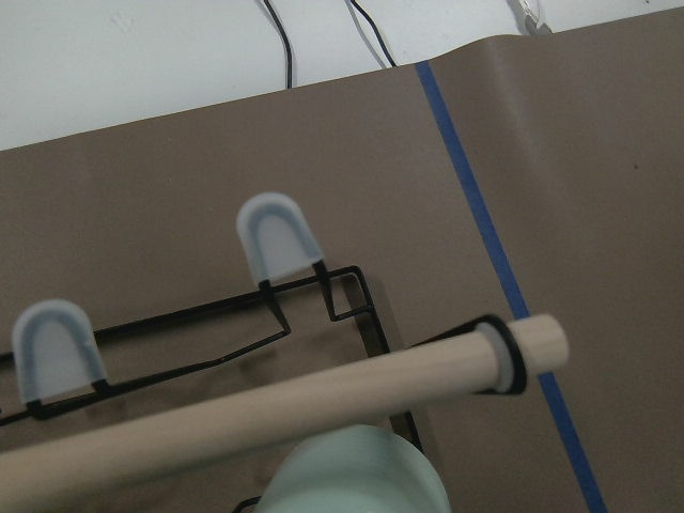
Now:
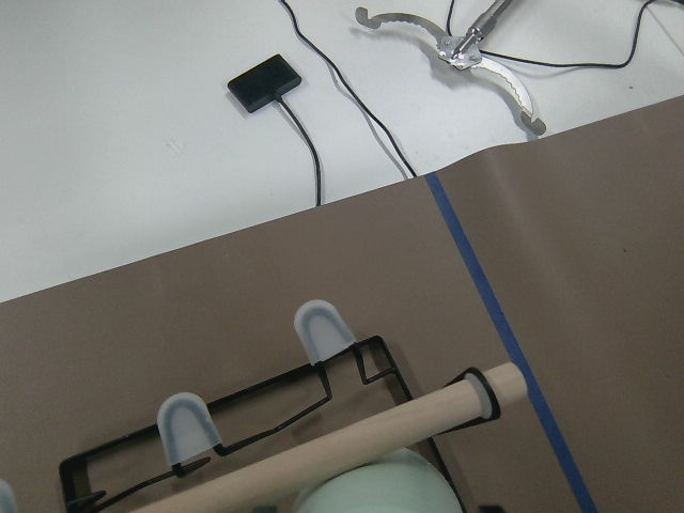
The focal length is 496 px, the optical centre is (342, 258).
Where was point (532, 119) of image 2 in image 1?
[538, 25]
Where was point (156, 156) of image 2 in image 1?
[97, 31]
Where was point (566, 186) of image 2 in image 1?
[577, 89]
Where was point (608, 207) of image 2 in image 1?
[621, 118]
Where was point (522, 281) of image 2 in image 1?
[517, 193]
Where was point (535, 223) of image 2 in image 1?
[538, 129]
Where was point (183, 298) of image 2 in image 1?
[113, 186]
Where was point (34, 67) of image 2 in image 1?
out of view
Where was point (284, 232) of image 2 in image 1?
[243, 117]
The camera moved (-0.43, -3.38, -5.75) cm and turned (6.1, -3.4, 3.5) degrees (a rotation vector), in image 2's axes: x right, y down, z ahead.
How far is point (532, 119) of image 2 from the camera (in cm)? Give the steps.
Same point in image 1: (538, 25)
Lens distortion: small
Without the rotation = (538, 25) rotated by (-6.1, 3.4, -3.5) degrees = (550, 70)
Parallax in y = 70 - 119 = -49 px
Pixels from centre = 70 - 258 = -188 px
Depth = (focal length * move down - pixels from centre * move ahead) / parallax = (496 * (-3.38) - (-188) * (-5.75)) / (-49) = (-1676.48 - 1081) / (-49) = -2757.48 / (-49) = 56.3 cm
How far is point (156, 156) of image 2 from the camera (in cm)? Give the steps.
Same point in image 1: (97, 31)
Lens distortion: small
Without the rotation = (97, 31) rotated by (-6.1, 3.4, -3.5) degrees = (130, 110)
Parallax in y = 110 - 156 = -46 px
Pixels from centre = 110 - 258 = -148 px
Depth = (focal length * move down - pixels from centre * move ahead) / parallax = (496 * (-3.38) - (-148) * (-5.75)) / (-46) = (-1676.48 - 851) / (-46) = -2527.48 / (-46) = 54.9 cm
